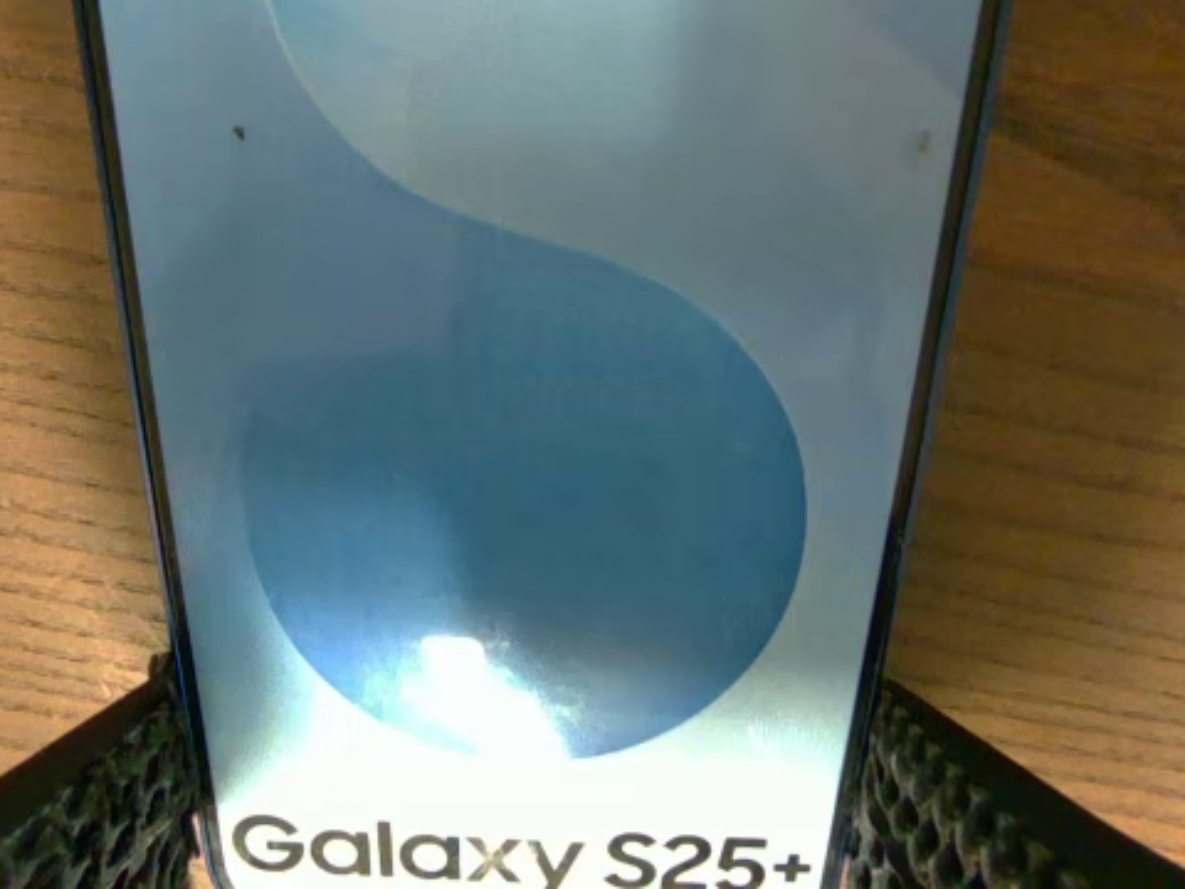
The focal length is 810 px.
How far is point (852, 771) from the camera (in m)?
0.09
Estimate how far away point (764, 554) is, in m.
0.08
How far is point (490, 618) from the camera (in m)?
0.08
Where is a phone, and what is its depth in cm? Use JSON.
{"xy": [539, 238], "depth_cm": 6.8}
